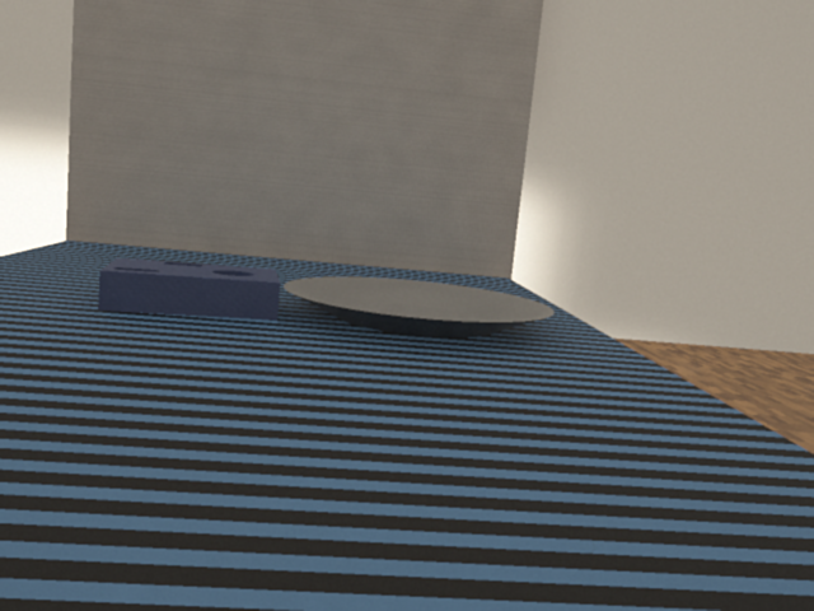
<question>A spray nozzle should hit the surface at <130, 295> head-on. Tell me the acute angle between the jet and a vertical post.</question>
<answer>About 90°</answer>
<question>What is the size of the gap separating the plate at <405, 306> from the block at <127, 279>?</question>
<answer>About 0.2 inches</answer>
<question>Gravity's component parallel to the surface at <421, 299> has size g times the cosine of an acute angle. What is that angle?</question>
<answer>About 73°</answer>
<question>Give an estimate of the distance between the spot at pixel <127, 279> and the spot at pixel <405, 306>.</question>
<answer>About 11.2 inches</answer>
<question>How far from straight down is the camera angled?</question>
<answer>About 82°</answer>
